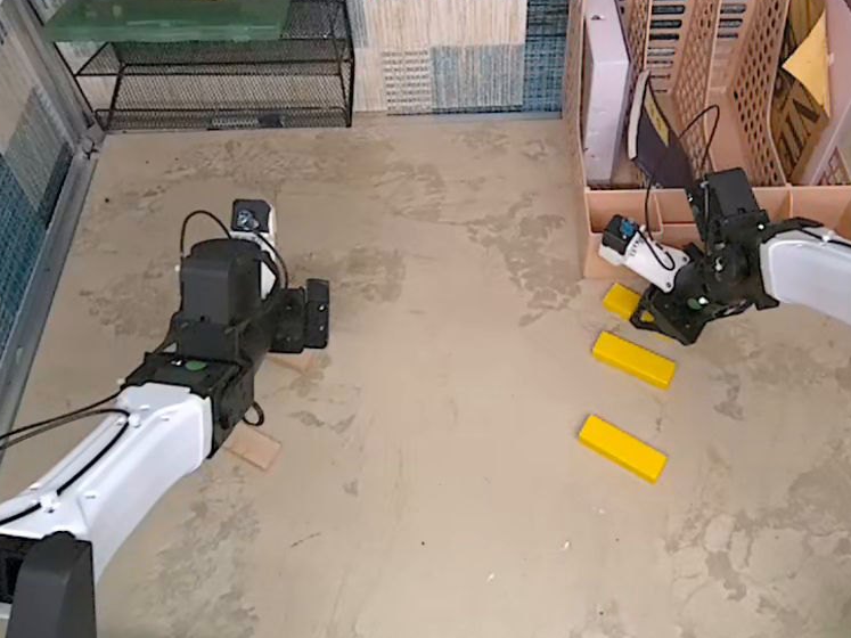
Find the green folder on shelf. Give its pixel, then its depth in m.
(240, 15), 1.020 m
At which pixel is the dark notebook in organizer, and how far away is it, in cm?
(663, 152), 109.9 cm
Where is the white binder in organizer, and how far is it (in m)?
(607, 51), 1.007 m
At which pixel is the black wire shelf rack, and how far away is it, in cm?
(304, 78), 121.2 cm
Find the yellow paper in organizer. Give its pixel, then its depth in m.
(809, 62), 0.923 m
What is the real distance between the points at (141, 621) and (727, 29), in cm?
97.9
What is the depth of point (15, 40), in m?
1.096
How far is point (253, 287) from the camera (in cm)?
71.3
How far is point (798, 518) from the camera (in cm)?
87.4
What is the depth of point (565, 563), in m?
0.855
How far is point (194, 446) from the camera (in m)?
0.609
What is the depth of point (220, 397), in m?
0.644
